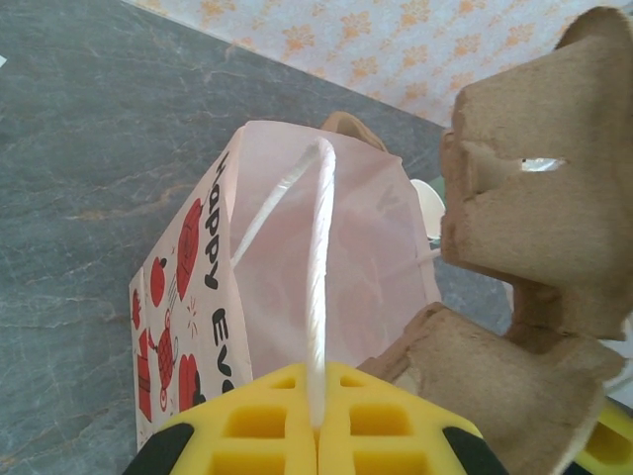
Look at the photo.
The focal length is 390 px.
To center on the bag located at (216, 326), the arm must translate left.
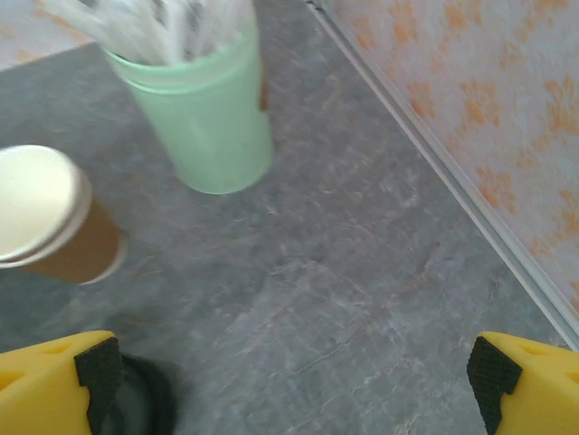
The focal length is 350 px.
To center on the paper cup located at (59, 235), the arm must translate left.
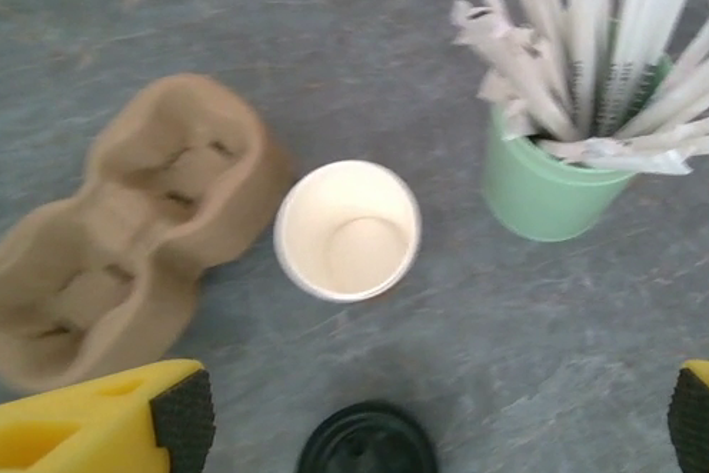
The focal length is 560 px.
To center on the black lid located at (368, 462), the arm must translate left.
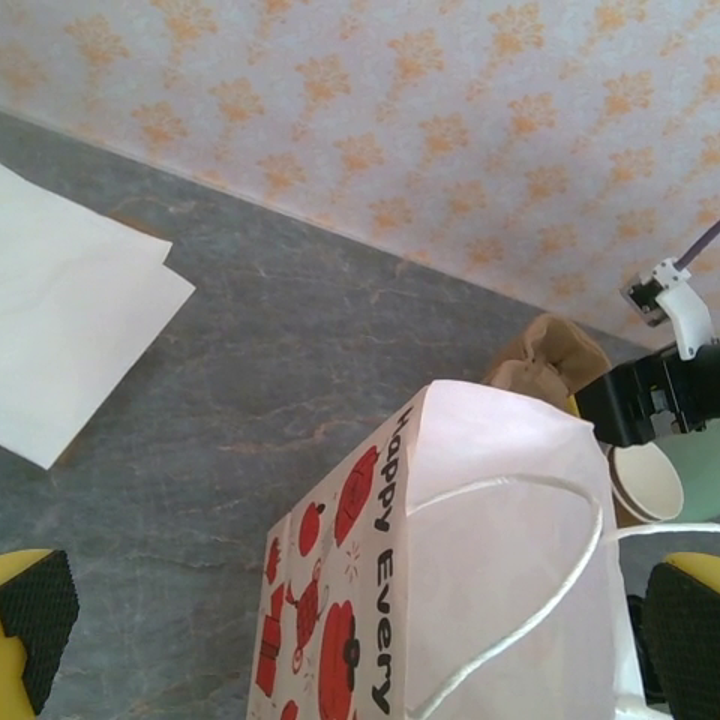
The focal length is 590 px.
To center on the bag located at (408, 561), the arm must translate right.
